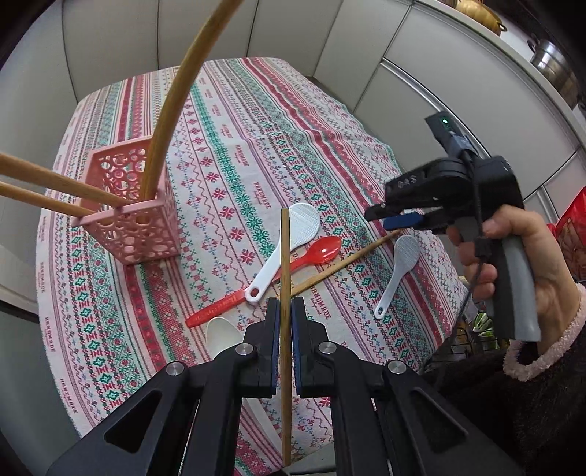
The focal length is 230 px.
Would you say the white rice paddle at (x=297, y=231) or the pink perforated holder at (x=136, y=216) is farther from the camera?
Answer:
the white rice paddle
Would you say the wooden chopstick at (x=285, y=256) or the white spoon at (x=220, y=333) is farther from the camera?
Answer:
the white spoon
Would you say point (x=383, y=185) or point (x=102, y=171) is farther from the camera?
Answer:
point (x=383, y=185)
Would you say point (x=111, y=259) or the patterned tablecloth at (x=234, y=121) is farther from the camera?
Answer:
the patterned tablecloth at (x=234, y=121)
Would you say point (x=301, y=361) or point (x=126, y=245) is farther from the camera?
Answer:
point (x=126, y=245)
